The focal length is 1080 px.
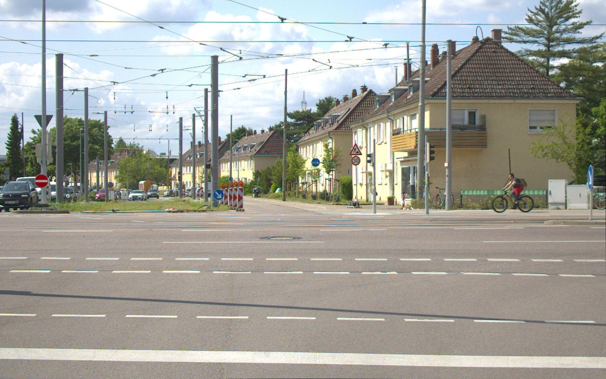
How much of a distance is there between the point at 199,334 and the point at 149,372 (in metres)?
1.94

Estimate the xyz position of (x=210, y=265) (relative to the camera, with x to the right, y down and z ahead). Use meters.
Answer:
(-1.36, 1.18, 16.23)

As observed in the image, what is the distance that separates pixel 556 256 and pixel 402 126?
5686 centimetres

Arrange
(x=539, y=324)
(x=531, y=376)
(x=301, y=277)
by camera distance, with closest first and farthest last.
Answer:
(x=531, y=376) → (x=539, y=324) → (x=301, y=277)

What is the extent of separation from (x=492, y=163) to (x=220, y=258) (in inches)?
1876

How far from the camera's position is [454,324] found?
10.9m

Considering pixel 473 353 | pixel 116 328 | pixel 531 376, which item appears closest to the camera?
pixel 531 376

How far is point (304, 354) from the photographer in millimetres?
9066

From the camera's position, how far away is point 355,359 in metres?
8.88

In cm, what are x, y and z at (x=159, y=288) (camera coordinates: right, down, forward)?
(-175, 127, 1336)

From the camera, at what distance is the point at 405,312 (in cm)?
1171

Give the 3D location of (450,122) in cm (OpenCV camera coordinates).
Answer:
(871, -368, 6290)

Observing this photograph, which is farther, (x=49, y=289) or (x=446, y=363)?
(x=49, y=289)

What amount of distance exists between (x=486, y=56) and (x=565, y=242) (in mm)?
46106

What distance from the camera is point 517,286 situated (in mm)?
14123

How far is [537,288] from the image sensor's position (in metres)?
14.0

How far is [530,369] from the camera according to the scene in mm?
8645

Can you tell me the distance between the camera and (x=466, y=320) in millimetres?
11211

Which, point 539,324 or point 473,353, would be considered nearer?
point 473,353

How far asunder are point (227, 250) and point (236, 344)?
29.7ft

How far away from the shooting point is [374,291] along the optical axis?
13.4m

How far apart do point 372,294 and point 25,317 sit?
4244mm

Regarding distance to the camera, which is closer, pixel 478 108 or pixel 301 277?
pixel 301 277
